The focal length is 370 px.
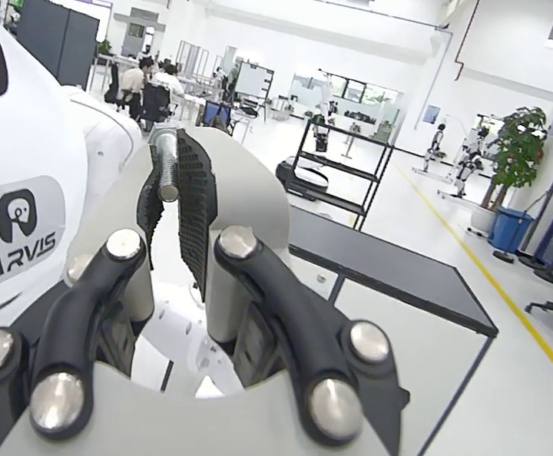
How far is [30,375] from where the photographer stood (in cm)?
6.8

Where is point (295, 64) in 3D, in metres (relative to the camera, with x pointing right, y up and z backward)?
(0.342, 3.021, -6.733)

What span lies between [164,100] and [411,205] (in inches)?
154.03

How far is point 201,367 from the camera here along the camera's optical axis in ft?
1.938

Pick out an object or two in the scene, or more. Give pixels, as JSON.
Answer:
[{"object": "threaded bolt", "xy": [165, 165]}]

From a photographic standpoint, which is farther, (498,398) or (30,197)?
(498,398)

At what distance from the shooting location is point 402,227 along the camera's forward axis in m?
4.739

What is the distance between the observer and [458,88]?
22.112 feet

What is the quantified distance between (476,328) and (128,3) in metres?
7.055

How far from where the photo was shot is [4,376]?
0.063 m

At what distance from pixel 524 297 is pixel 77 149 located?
14.691 feet

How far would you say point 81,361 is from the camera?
0.209ft

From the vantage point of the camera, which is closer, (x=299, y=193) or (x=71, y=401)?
(x=71, y=401)

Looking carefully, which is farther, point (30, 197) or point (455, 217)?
point (455, 217)

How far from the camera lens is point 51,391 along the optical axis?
0.188 ft

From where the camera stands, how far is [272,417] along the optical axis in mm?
65

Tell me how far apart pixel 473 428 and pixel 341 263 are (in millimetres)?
1554

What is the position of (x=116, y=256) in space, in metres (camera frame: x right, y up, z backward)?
(-0.037, -0.007, -0.082)
